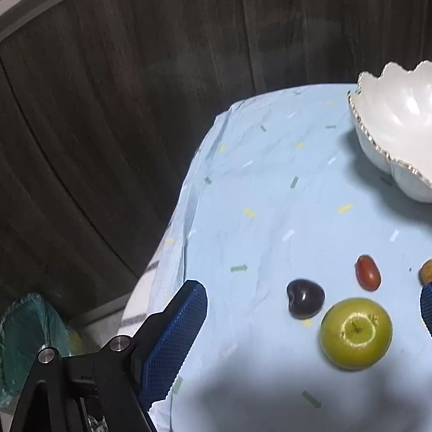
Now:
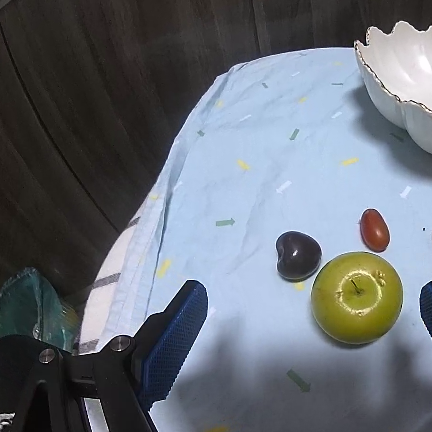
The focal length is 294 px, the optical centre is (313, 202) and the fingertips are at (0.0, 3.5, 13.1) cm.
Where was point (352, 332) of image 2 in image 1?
[353, 360]
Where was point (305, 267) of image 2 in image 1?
[312, 308]
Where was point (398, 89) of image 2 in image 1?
[387, 132]
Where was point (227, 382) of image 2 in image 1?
[251, 402]
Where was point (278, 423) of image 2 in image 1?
out of view
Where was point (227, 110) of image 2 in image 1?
[230, 156]
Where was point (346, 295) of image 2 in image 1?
[348, 334]
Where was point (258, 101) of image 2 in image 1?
[259, 146]
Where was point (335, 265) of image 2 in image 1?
[338, 309]
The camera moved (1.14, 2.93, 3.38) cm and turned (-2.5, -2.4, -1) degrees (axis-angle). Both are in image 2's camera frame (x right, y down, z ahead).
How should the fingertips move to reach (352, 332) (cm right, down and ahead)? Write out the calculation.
Same point in image 1: (353, 360)
Lens distortion: too large to triangulate
Depth ≈ 12.9 cm
Right of the camera ≈ 1.8 cm
Down from the camera ≈ 6.2 cm
From the fingertips = (right, down, depth) − fingertips = (1.8, 6.2, 12.9) − (0.0, 3.5, 13.1) = (1.8, 2.7, -0.2) cm
Would the fingertips close on that exact spot? no
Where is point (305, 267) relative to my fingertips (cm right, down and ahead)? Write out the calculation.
Same point in image 1: (312, 308)
Lens distortion: too large to triangulate
Depth ≈ 17.3 cm
Right of the camera = (x − centre x) × depth / focal length = (305 − 313) × 17.3 / 294 = -0.5 cm
Down from the camera = (y − centre y) × depth / focal length = (267 − 202) × 17.3 / 294 = 3.8 cm
From the fingertips = (right, down, depth) − fingertips = (-0.5, 3.8, 17.3) − (0.0, 3.5, 13.1) = (-0.5, 0.3, 4.2) cm
Would the fingertips close on that exact spot? no
